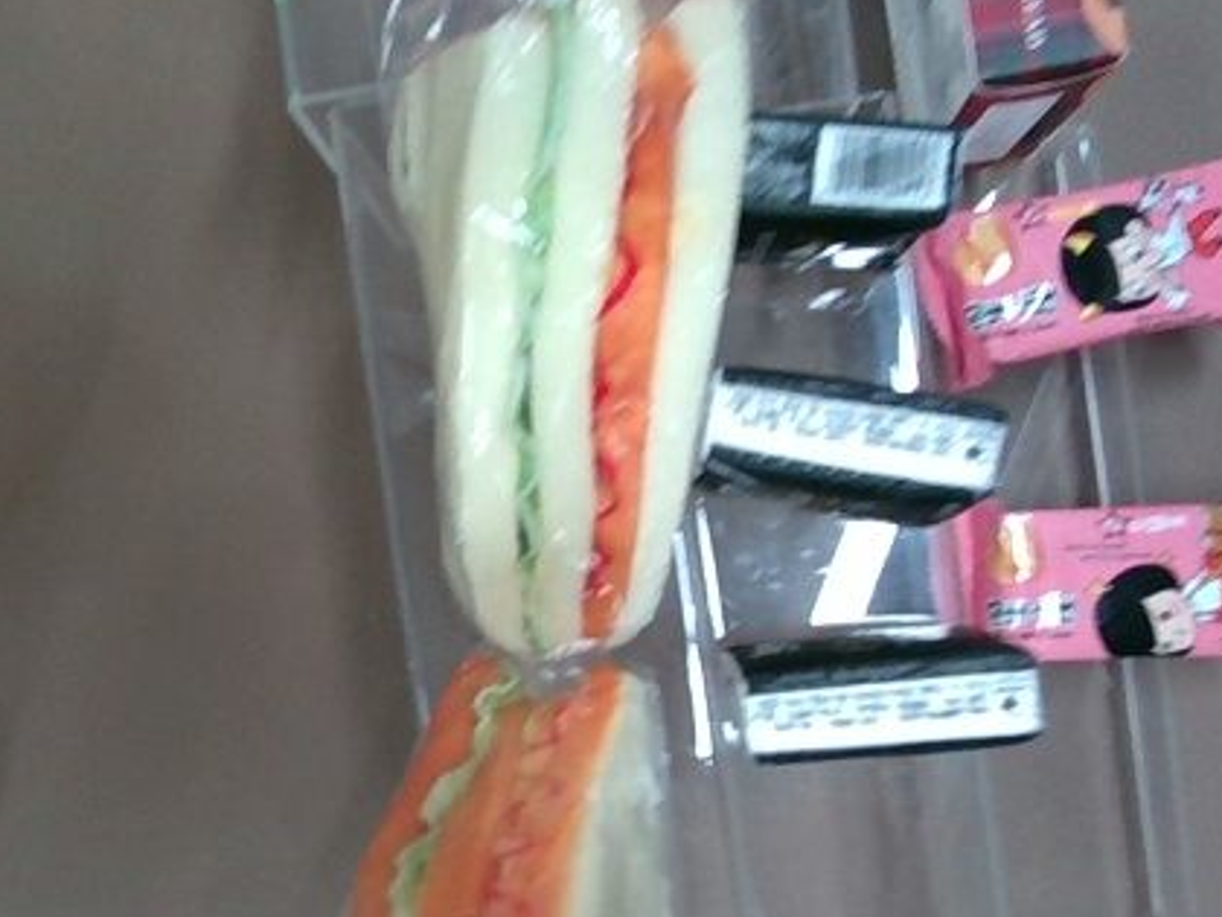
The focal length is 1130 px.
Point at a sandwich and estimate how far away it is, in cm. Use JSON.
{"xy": [571, 138], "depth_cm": 19.0}
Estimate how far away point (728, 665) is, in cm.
30.9
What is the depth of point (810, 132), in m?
0.28
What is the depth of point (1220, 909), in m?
0.41
